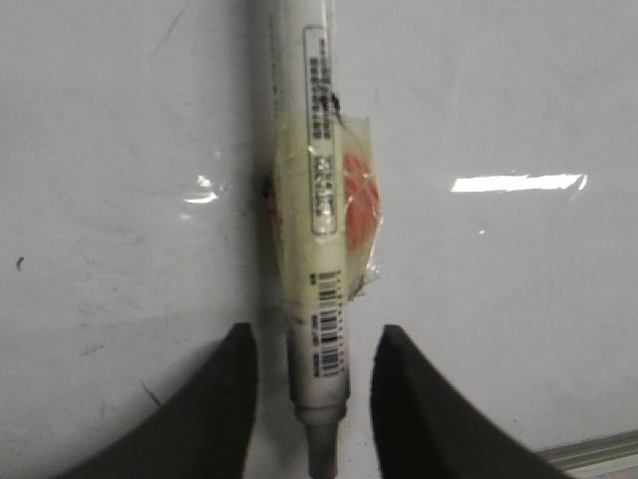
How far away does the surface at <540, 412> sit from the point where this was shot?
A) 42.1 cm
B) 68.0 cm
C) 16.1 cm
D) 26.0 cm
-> C
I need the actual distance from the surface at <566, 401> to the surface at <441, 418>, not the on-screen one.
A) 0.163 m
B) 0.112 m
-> B
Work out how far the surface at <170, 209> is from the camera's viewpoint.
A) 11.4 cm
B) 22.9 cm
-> A
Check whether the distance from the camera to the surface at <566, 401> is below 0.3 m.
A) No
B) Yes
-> B
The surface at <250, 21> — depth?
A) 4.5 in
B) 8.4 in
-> A
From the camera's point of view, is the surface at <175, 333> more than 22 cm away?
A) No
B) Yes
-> A
